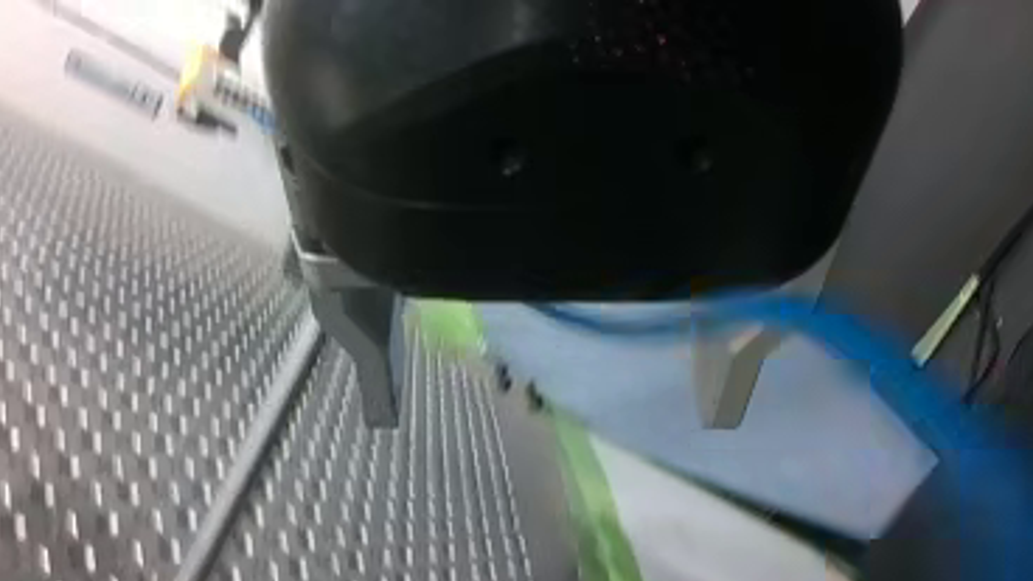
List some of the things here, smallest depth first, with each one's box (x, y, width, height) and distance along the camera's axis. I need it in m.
- small black part: [219, 14, 31, 51]; 0.352 m
- green tape: [413, 300, 70, 54]; 0.730 m
- black cable: [963, 278, 39, 126]; 1.007 m

